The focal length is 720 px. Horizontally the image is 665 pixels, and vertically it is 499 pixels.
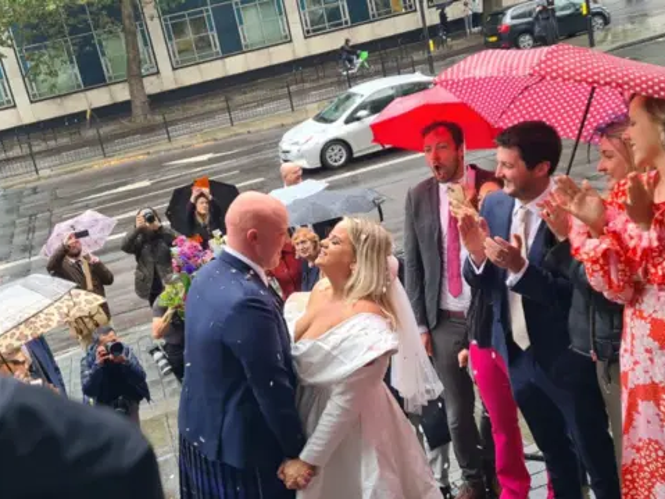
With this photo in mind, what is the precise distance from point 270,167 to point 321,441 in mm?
14828

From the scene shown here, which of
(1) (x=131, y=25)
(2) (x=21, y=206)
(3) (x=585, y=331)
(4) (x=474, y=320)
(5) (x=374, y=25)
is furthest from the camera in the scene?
(5) (x=374, y=25)

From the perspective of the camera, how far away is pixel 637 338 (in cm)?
287

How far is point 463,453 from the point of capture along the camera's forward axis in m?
4.21

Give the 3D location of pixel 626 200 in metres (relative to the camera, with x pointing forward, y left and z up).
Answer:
(2.77, -1.12, 0.18)

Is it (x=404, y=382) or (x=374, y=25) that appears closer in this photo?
(x=404, y=382)

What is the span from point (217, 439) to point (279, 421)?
291 millimetres

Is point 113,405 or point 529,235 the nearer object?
point 529,235

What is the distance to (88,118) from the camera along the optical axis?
3435cm

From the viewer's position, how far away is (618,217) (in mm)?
2961

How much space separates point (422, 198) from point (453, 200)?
0.72 meters

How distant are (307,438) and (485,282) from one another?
47.2 inches

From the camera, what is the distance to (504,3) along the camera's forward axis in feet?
128

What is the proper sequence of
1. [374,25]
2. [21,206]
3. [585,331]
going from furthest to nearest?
[374,25] → [21,206] → [585,331]

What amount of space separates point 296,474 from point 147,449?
7.13ft

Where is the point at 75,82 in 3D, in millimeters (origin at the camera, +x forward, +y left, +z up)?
(35186, 12757, 8278)

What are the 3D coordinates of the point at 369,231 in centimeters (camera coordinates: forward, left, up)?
(355, -18, 9)

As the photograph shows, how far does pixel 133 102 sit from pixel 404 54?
42.5ft

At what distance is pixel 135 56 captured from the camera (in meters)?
31.0

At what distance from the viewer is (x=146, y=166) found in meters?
21.8

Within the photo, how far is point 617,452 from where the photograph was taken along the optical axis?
3.55 meters

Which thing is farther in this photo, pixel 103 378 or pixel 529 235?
pixel 103 378

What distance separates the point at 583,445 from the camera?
3528mm
